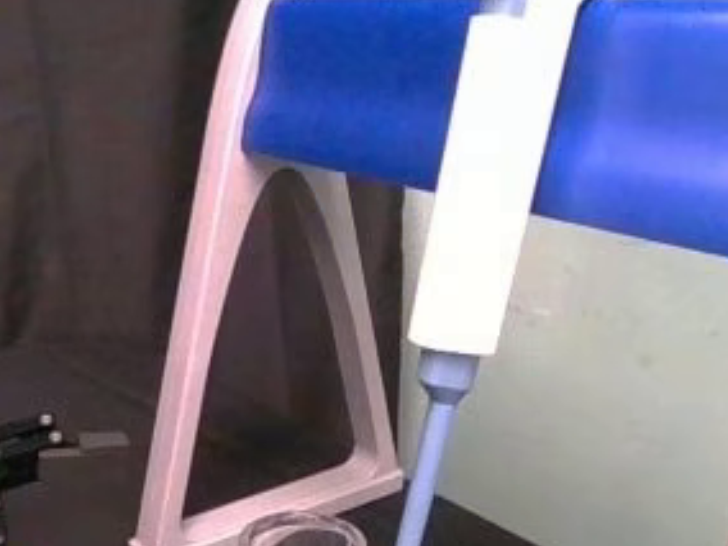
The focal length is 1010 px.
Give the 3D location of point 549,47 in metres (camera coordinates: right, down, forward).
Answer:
(0.053, -0.065, 0.315)

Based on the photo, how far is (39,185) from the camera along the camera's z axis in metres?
0.765

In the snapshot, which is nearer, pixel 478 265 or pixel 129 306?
pixel 478 265

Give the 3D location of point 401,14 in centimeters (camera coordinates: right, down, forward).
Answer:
(1.2, -9.5, 39.2)

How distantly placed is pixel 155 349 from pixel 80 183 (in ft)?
0.472

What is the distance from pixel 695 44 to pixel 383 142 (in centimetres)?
12.5

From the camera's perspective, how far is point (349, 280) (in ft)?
1.725

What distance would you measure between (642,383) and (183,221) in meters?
0.388

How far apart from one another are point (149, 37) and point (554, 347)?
41.5cm

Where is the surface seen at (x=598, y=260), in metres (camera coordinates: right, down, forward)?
(0.180, -0.008, 0.829)

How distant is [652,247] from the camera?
2.611 ft

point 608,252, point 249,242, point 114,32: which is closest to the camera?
point 114,32

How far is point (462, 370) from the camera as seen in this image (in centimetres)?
33.2

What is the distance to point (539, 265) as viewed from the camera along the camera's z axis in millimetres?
865

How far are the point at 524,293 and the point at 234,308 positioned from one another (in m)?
0.254

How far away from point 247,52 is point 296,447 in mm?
270

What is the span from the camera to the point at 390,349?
37.68 inches

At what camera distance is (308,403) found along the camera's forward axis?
96.6 centimetres

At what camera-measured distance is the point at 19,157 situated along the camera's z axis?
74.9 cm

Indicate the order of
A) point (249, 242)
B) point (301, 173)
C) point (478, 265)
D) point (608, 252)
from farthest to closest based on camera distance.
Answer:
point (249, 242)
point (608, 252)
point (301, 173)
point (478, 265)

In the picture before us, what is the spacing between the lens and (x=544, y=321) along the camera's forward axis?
87.5 centimetres

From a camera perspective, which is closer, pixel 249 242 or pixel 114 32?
pixel 114 32

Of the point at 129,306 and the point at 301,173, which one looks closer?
the point at 301,173
